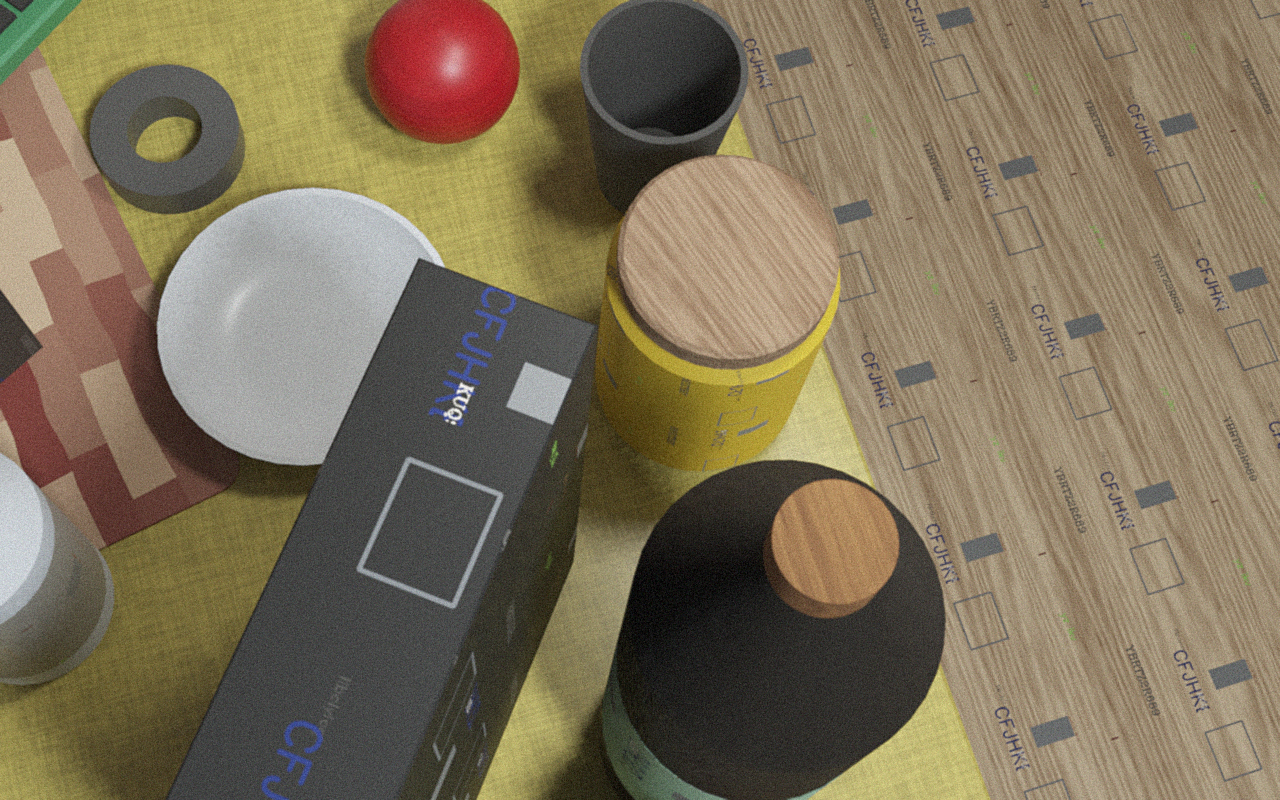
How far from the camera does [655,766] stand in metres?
0.556

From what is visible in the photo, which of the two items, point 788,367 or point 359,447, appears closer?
point 359,447

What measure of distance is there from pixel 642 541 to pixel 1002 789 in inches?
40.39

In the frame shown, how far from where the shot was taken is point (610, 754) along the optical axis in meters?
0.648

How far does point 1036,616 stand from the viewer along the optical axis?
1.701m

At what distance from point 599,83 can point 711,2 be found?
1217 millimetres

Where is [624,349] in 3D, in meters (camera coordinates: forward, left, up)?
(0.648, 0.006, 0.019)

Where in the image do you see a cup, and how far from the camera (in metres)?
(658, 90), 0.759 metres

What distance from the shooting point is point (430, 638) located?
1.437 feet

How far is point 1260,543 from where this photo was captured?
1.739 m

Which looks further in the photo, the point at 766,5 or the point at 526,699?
the point at 766,5

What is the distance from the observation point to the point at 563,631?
2.338ft

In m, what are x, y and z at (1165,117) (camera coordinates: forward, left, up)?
(1.890, -0.568, 0.305)

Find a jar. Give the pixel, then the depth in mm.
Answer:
[714, 310], 617 mm

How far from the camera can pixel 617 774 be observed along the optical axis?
2.144ft

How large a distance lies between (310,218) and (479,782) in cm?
24.9

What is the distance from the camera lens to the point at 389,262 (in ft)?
2.447

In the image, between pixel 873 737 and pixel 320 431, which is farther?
pixel 320 431

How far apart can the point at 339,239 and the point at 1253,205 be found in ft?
4.486
